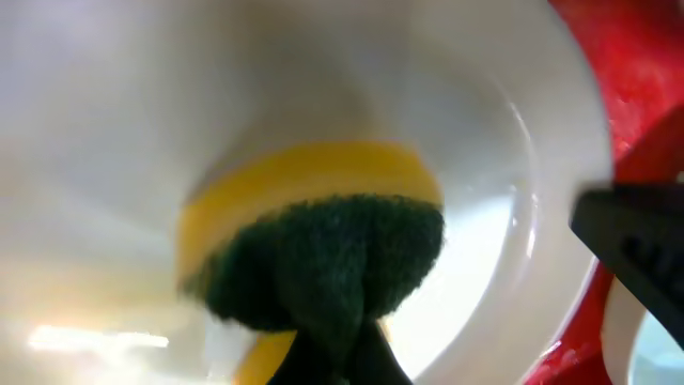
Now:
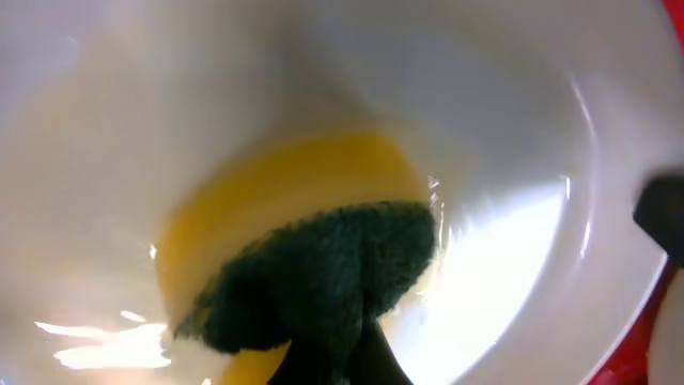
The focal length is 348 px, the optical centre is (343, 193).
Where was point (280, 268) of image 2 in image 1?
moved
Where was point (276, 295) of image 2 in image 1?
moved
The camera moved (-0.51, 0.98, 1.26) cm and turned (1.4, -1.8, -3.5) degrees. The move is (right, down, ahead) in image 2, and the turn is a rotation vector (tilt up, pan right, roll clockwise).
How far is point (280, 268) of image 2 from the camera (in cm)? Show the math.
Same point in image 1: it moved, so can't triangulate
Depth by eye ≈ 8.2 cm
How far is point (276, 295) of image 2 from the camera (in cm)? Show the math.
Same point in image 1: it moved, so can't triangulate
Depth by eye ≈ 8.3 cm
